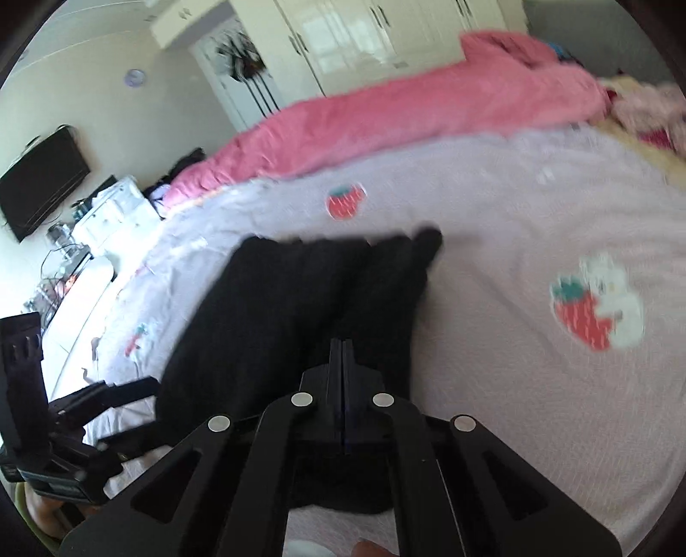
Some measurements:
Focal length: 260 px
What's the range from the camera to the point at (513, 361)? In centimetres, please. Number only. 13.9
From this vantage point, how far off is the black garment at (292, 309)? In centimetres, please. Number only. 18.4
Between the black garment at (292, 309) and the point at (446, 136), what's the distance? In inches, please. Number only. 14.7
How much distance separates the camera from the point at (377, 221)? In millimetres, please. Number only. 296
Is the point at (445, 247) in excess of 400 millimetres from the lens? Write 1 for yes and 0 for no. 0
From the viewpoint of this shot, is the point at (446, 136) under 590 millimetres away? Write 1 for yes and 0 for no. 1
